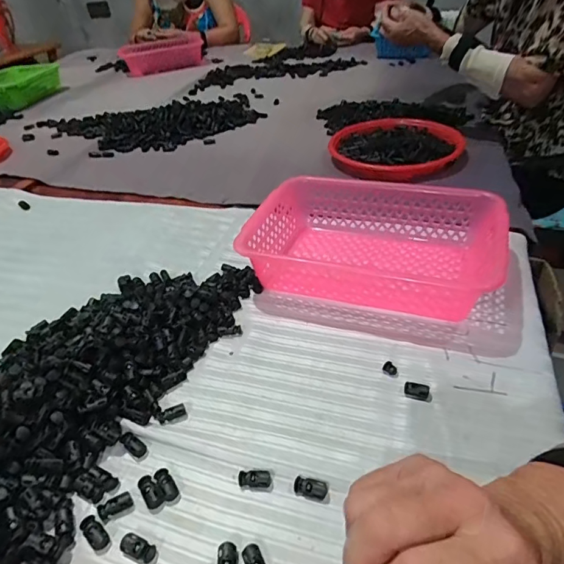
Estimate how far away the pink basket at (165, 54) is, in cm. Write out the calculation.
Edges: (121, 59), (203, 41)
Physical size ≈ 24.8 cm
Apparent size = √((203 − 121)² + (59 − 41)²) = 84 px
Focal length ≈ 450 px
Depth = focal length × physical size / apparent size = 450 × 24.8 / 84 = 132.9 cm
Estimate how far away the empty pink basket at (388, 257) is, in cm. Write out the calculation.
Edges: (237, 234), (508, 262)
Physical size ≈ 33.0 cm
Apparent size = √((508 − 237)² + (262 − 234)²) = 272 px
Depth = focal length × physical size / apparent size = 450 × 33.0 / 272 = 54.6 cm
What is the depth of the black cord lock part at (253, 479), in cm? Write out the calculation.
Edges: (238, 480), (272, 480)
Physical size ≈ 2.9 cm
Apparent size = 272 − 238 = 34 px
Depth = focal length × physical size / apparent size = 450 × 2.9 / 34 = 38.4 cm
